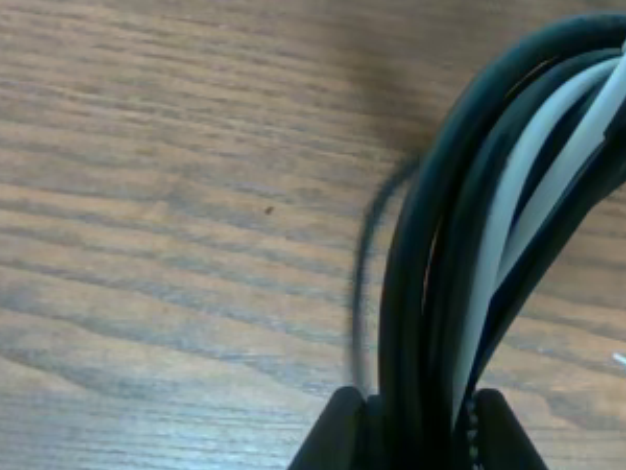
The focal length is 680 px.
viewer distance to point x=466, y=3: 26.2 cm.
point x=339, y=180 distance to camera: 25.9 cm.
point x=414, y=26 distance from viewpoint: 26.2 cm.
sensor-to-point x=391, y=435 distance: 7.9 cm.
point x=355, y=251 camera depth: 25.7 cm.
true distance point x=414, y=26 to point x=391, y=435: 21.3 cm.
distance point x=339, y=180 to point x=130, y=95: 8.4 cm.
